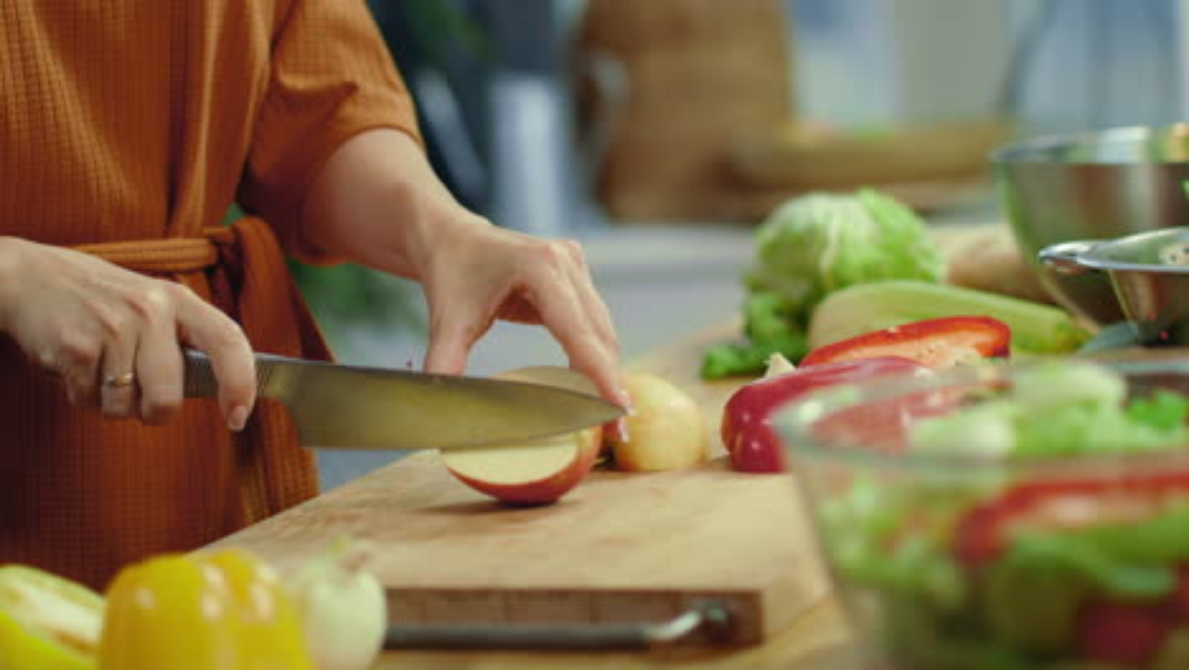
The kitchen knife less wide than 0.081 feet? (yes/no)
No
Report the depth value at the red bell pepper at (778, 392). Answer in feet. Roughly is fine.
5 feet
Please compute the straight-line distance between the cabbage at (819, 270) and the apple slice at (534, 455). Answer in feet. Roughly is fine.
2 feet
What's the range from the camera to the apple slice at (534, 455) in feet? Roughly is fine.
4 feet
